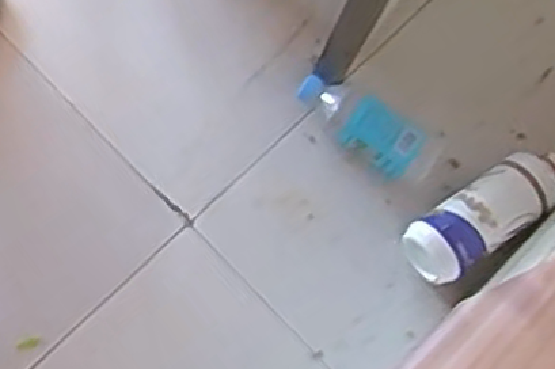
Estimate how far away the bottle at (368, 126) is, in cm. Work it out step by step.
Edges: (302, 82), (428, 170)
Real size ≈ 18.4 cm
Size in pixels = √((428 − 302)² + (170 − 82)²) = 154 px
Focal length ≈ 890 px
Depth = focal length × real size / size in pixels = 890 × 18.4 / 154 = 106.3 cm
